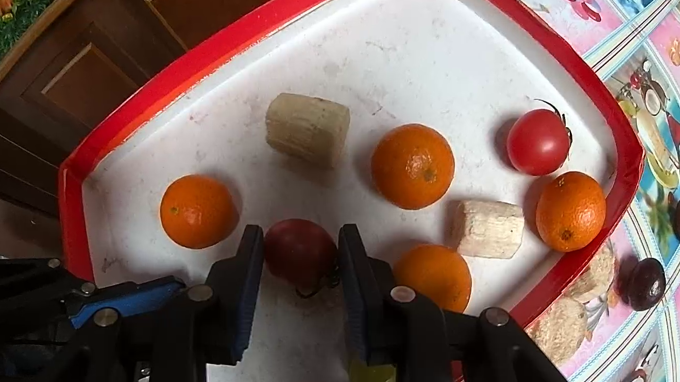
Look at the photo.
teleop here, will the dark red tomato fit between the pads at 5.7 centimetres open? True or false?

true

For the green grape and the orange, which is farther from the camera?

the orange

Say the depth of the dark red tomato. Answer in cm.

11.0 centimetres

